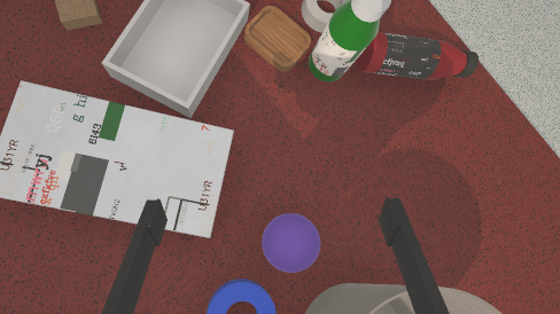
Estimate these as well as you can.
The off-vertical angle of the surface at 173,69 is 90°.
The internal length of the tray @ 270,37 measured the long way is 6 centimetres.
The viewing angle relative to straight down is 17°.
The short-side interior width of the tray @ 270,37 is 5 centimetres.
